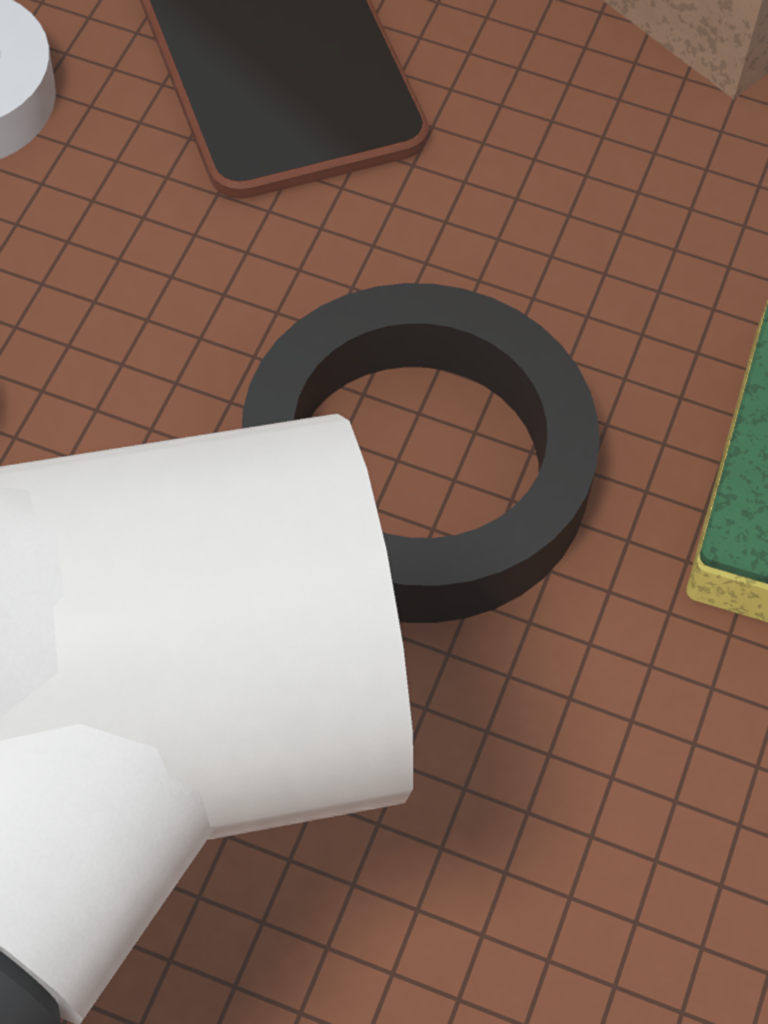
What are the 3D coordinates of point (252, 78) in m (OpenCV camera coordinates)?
(-0.046, -0.150, 0.637)

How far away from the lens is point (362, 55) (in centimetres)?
64.4

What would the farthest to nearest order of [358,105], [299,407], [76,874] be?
1. [358,105]
2. [299,407]
3. [76,874]

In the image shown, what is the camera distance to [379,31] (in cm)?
65.0

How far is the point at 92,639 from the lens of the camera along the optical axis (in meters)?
0.337

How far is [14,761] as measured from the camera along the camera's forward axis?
334 millimetres

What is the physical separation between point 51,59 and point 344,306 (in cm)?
16.3

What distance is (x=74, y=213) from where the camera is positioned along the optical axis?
0.615 meters

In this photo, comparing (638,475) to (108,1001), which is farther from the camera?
(638,475)

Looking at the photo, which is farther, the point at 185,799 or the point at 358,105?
the point at 358,105

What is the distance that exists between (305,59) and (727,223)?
15.7cm

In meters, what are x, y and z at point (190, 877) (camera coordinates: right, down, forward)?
(-0.053, 0.100, 0.502)

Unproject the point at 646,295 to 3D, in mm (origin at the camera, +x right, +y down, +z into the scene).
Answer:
(87, -71, 606)

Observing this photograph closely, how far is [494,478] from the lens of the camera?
56.9 cm

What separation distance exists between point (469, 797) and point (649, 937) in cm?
6.2

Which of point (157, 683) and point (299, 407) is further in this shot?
point (299, 407)

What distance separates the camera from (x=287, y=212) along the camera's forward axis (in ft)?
2.030

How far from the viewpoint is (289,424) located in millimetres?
379

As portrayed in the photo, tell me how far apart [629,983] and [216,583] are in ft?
0.695

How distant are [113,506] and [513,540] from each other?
203 millimetres

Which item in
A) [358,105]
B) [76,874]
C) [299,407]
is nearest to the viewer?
[76,874]

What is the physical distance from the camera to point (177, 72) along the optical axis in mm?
638

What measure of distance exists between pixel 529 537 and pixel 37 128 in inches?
9.22
